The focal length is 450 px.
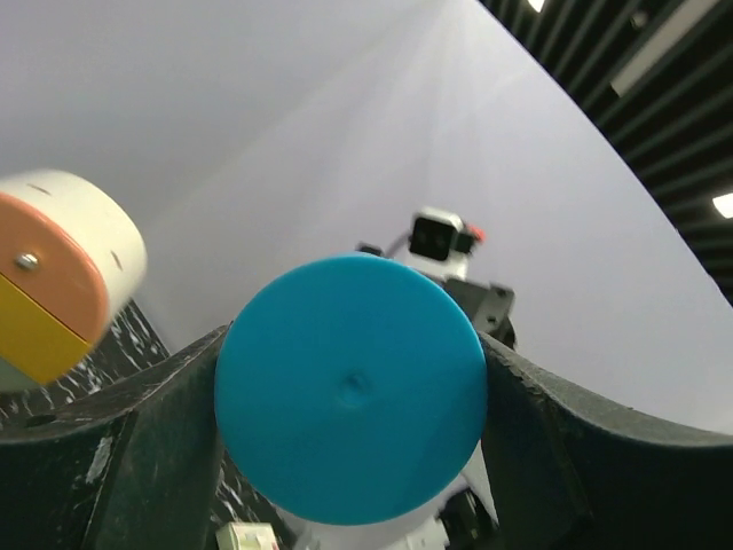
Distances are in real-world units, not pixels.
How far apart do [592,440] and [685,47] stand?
2049 mm

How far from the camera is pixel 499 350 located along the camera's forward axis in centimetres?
11.8

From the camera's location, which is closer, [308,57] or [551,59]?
[308,57]

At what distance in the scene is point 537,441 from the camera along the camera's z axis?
0.283ft

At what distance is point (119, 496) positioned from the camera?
0.233 ft

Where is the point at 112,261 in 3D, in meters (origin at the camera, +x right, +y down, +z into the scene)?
(-0.299, -0.020, 0.544)

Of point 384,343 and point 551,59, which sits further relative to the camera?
point 551,59

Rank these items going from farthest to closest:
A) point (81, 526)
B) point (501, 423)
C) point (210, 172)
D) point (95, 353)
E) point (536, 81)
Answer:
point (210, 172) → point (536, 81) → point (95, 353) → point (501, 423) → point (81, 526)

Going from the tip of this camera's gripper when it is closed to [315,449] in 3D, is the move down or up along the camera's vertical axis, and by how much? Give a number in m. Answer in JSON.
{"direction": "down", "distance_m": 0.029}

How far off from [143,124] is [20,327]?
0.419 metres

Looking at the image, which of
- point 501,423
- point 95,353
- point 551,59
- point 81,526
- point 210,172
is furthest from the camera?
point 551,59

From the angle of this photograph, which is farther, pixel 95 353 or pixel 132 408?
pixel 95 353

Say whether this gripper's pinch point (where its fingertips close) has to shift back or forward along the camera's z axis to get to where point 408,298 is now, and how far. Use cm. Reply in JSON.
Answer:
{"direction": "back", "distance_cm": 2.4}

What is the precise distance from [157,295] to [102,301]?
1.747ft

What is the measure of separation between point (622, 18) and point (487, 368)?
2.246 metres

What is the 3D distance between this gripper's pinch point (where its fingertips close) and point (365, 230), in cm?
77.9

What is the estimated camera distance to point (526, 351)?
2.740ft

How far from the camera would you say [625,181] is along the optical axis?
80.9cm

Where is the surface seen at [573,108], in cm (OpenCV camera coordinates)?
(40.1, -31.6, 83.0)

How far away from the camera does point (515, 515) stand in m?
0.098

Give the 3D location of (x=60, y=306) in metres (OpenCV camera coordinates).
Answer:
(-0.335, 0.032, 0.500)

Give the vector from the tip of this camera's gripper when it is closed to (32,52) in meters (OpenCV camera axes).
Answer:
(-0.420, -0.312, 0.427)

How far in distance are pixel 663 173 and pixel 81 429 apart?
215.4 centimetres

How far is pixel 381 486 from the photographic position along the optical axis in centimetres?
12.5

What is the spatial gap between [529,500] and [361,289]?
6.4cm

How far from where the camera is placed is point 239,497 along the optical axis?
837 millimetres

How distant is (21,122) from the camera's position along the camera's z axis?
645 mm
